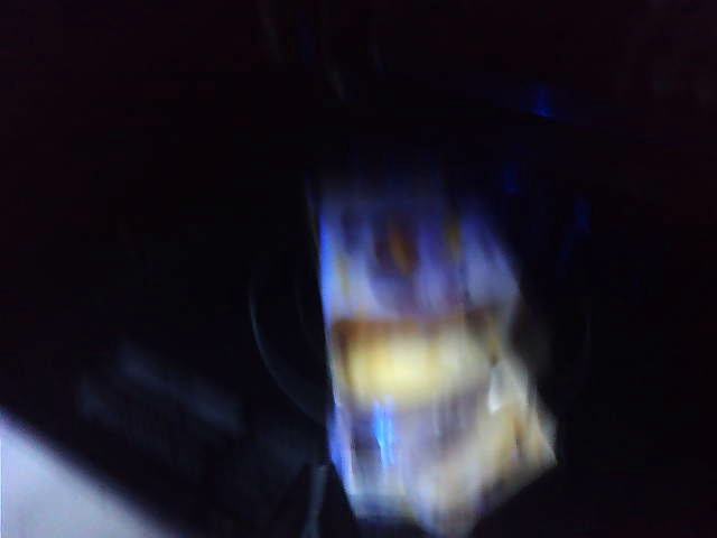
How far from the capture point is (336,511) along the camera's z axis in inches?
3.26

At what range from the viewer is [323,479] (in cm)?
9.1

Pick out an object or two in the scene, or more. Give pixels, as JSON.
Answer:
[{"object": "box", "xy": [431, 381]}]
